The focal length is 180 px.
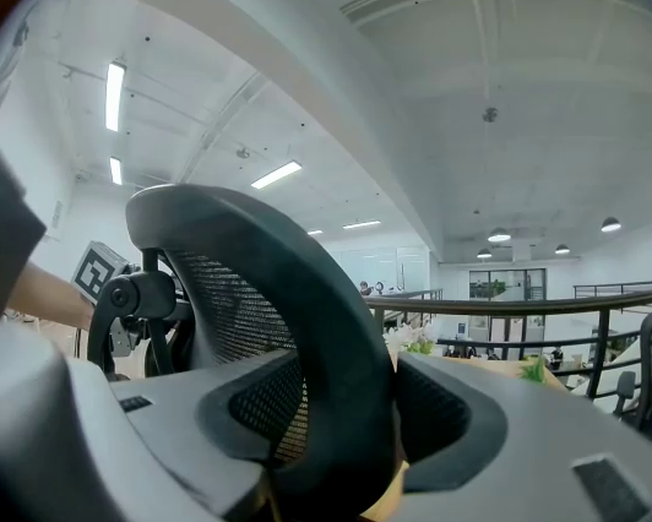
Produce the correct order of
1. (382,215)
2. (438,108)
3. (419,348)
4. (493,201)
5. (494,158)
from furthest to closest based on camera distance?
(382,215) → (493,201) → (494,158) → (438,108) → (419,348)

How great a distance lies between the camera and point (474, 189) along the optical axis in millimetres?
2718

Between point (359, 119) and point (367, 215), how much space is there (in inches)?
168.37

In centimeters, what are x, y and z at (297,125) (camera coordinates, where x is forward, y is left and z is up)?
(238.3, 47.5, 198.7)

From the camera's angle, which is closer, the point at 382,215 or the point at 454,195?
the point at 454,195

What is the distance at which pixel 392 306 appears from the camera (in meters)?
0.925

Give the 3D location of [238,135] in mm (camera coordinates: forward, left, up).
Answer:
(2549, 1459, 1991)

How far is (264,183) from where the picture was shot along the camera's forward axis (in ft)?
9.391

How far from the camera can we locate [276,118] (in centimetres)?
223.9

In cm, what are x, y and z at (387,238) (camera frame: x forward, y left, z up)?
(467.6, -163.0, 60.6)

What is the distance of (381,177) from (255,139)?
247.8 centimetres

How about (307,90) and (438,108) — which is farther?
(438,108)

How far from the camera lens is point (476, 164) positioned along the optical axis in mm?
2207

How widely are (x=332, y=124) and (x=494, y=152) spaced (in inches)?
109.49

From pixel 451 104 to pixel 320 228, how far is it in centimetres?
463.9

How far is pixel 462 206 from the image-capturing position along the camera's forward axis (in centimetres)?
329.1

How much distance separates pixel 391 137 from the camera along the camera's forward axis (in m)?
1.258

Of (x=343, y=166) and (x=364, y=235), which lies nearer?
(x=343, y=166)

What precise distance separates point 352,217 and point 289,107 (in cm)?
349.4

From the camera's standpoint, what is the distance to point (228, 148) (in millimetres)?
2857

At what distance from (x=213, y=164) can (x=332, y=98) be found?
3599mm

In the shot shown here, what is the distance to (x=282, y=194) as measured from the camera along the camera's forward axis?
4.436 metres

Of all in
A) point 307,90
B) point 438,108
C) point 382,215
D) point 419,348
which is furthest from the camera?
point 382,215
